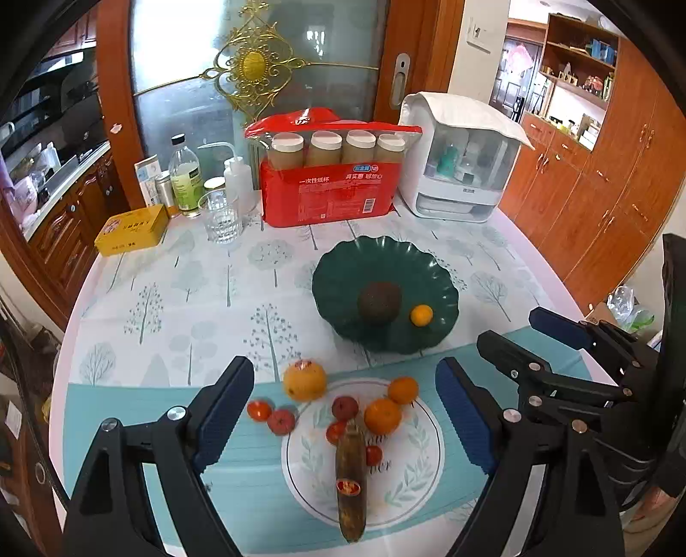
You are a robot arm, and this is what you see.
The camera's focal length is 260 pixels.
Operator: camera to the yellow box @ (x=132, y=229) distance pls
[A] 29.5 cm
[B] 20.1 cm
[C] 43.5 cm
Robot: [C] 43.5 cm
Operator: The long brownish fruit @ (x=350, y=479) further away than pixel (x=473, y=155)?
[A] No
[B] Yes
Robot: [A] No
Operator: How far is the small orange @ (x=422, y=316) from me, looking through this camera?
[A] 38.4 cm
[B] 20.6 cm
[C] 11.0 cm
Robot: [A] 38.4 cm
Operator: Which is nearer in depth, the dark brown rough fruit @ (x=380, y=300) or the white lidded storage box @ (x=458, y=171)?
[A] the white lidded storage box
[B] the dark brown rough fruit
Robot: [B] the dark brown rough fruit
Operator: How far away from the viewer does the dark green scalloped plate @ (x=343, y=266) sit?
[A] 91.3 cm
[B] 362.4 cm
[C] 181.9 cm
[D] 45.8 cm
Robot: [D] 45.8 cm
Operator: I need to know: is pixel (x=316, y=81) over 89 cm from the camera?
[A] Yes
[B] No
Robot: [B] No
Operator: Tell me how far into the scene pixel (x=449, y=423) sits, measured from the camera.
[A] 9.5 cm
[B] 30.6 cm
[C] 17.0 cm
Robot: [B] 30.6 cm
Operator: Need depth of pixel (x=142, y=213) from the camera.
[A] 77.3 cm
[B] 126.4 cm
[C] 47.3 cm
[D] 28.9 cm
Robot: [C] 47.3 cm
